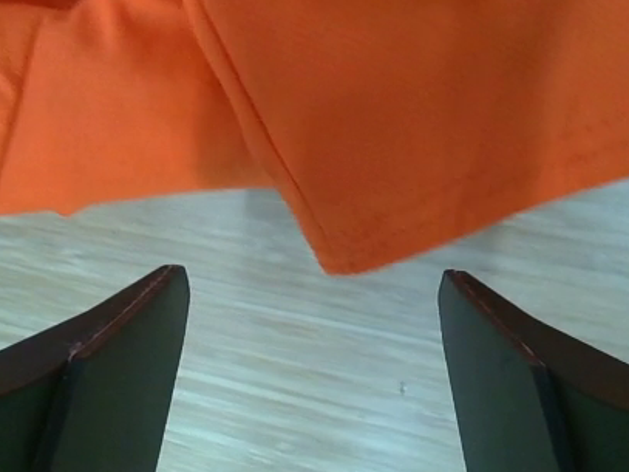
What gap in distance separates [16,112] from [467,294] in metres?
0.115

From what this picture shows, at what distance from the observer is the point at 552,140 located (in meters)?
0.139

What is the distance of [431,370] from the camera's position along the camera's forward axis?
0.200 meters

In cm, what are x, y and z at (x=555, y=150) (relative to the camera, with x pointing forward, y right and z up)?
(14.1, 5.7, 2.0)

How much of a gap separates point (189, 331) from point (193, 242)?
0.120ft

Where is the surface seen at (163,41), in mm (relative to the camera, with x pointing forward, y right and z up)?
(140, -35, 46)

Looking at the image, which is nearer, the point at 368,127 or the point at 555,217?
the point at 368,127

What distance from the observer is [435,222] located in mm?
149

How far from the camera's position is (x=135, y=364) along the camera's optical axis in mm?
111

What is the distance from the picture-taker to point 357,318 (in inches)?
7.88

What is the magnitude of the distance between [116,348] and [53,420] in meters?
0.023

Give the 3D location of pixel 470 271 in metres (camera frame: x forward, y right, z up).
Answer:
(0.183, 0.047, -0.011)

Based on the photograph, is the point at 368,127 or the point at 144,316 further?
the point at 368,127

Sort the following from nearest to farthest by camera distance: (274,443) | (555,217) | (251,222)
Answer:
(555,217), (251,222), (274,443)

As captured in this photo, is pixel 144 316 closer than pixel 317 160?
Yes

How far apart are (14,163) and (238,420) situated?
0.127 m

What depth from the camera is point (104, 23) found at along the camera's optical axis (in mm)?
139

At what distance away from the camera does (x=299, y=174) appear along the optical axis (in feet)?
0.465

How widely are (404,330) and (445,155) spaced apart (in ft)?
0.246

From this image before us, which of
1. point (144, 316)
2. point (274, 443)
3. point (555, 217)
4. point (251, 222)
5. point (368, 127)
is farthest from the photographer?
point (274, 443)

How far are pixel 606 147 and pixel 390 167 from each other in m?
0.051

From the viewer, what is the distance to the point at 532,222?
0.172 meters

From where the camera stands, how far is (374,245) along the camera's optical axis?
5.94 inches
